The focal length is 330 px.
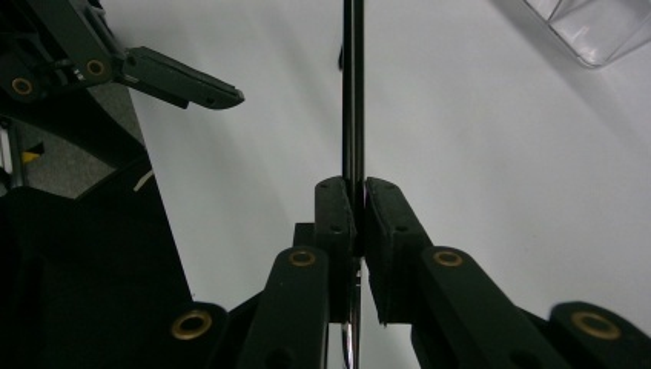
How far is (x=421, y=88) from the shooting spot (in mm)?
226

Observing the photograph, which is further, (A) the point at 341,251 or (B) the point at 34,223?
(B) the point at 34,223

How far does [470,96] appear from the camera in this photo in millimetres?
217

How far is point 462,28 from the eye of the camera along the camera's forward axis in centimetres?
23.2

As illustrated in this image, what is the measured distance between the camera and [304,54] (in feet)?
0.828

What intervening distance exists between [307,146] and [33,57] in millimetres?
148

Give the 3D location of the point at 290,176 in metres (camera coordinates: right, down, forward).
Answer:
(-0.023, -0.005, 0.227)

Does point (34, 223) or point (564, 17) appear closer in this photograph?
point (564, 17)

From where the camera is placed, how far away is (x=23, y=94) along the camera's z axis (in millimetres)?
115

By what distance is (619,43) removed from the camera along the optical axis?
0.197m

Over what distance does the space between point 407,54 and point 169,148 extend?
0.619ft

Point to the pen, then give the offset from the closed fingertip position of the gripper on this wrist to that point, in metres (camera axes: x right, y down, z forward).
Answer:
[353, 93], offset (-0.001, -0.031, -0.023)

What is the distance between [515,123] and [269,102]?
166 millimetres

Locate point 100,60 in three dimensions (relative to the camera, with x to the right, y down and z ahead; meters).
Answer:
(-0.077, -0.042, 0.113)

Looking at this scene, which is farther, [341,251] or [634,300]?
[634,300]

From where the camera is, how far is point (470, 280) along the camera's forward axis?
0.206 ft

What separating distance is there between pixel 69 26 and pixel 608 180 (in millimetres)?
261

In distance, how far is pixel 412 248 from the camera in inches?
2.96
